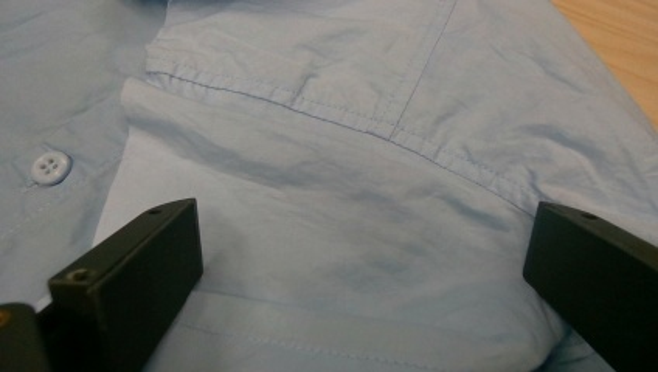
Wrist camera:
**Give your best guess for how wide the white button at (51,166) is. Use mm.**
~13 millimeters

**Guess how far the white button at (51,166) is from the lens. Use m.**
~0.106 meters

